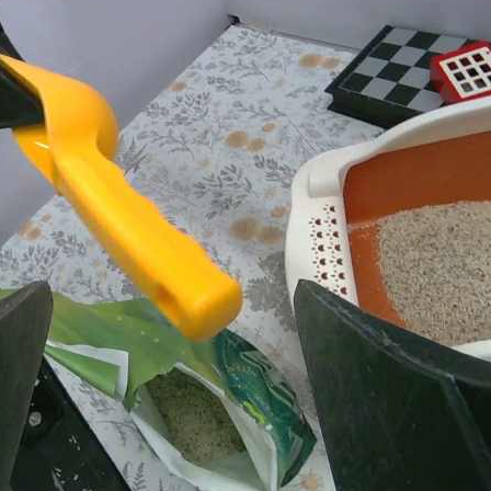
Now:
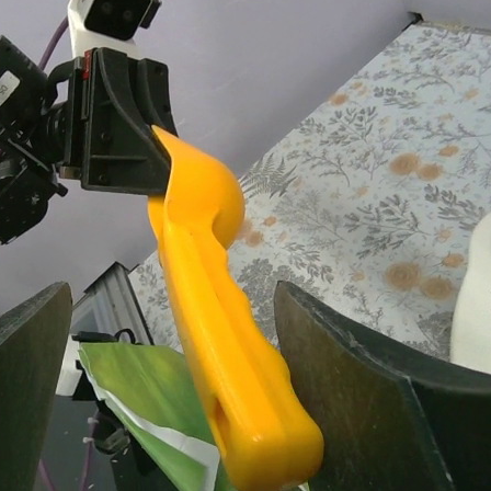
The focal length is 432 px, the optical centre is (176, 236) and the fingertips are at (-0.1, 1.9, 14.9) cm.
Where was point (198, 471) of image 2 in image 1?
[113, 370]
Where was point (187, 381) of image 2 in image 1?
[85, 315]
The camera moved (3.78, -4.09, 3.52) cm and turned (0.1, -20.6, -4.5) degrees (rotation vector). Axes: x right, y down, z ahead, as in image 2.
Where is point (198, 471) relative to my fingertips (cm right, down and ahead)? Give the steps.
Same point in image 1: (113, 370)
Lens distortion: small
With the camera's turn undone = (113, 370) rotated by (-0.1, 20.6, 4.5) degrees = (259, 373)
Disparity in y = 373 - 471 = -98 px
Pixels from centre = 373 - 236 = 137 px
Depth = (focal length · move down - pixels from centre · move ahead) / disparity = (432 · (-4.09) - 137 · 3.52) / (-98) = (-1766.88 - 482.24) / (-98) = -2249.12 / (-98) = 23.0 cm
Right of the camera ≈ 1.2 cm
Down from the camera ≈ 12.7 cm
Offset = (right, down, depth) - fingertips = (1.2, 12.7, 23.0) - (-0.1, 1.9, 14.9) = (1.3, 10.8, 8.1) cm
Between the fingers? no
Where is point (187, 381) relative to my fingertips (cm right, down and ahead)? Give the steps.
Same point in image 1: (85, 315)
Lens distortion: small
With the camera's turn undone = (85, 315) rotated by (-0.1, 20.6, 4.5) degrees = (236, 314)
Disparity in y = 314 - 381 = -67 px
Pixels from centre = 314 - 236 = 78 px
Depth = (focal length · move down - pixels from centre · move ahead) / disparity = (432 · (-4.09) - 78 · 3.52) / (-67) = (-1766.88 - 274.56) / (-67) = -2041.44 / (-67) = 30.5 cm
Right of the camera = (x - centre x) · depth / focal length = (187 - 176) · 30.5 / 432 = 0.8 cm
Down from the camera = (y - centre y) · depth / focal length = (381 - 236) · 30.5 / 432 = 10.2 cm
Offset = (right, down, depth) - fingertips = (0.8, 10.2, 30.5) - (-0.1, 1.9, 14.9) = (0.9, 8.3, 15.6) cm
Between the fingers? no
